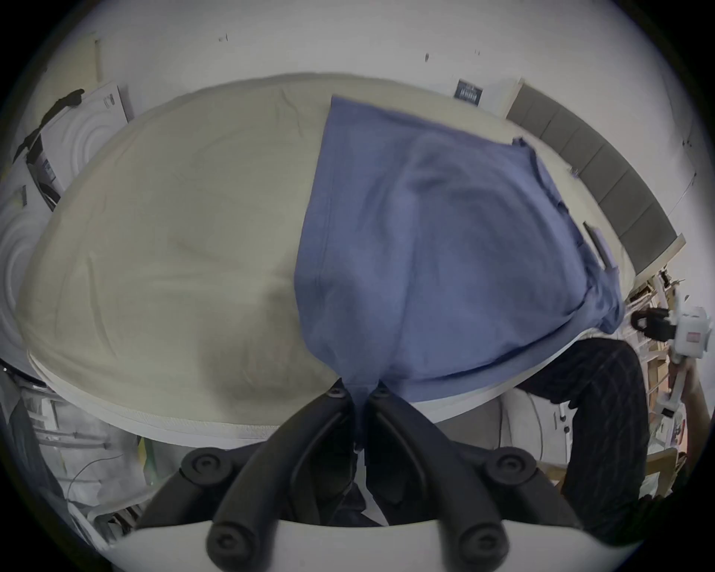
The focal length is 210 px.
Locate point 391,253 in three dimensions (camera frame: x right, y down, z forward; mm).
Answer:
(27, -26, 165)

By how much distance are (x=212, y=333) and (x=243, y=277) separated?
1.76 inches

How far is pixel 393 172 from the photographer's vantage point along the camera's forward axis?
20.6 centimetres

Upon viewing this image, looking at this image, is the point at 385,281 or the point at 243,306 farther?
the point at 385,281

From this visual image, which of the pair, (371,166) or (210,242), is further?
(371,166)

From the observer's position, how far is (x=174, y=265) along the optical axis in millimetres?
130

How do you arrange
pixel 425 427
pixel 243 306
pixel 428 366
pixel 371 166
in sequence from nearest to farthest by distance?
1. pixel 425 427
2. pixel 243 306
3. pixel 428 366
4. pixel 371 166

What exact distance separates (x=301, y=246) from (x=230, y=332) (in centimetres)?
8.1

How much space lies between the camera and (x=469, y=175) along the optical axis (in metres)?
0.234

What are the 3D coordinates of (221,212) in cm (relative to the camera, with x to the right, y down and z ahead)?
(-12.4, -6.8, 15.9)

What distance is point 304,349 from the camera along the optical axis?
138 millimetres

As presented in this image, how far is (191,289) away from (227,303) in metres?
0.036

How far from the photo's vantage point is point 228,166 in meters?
0.192

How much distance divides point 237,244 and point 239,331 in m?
0.070

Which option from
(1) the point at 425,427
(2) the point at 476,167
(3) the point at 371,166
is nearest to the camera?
(1) the point at 425,427

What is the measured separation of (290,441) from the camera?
55 millimetres

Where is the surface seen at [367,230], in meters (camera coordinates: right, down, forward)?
(0.008, -0.047, 0.171)

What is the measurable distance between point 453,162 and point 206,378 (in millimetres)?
360

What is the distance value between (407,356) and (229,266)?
0.149 meters

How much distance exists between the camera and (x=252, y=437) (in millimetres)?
133

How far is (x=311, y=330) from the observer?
137mm

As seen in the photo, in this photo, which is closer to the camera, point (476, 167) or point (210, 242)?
point (210, 242)

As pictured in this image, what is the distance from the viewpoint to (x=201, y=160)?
19.6cm
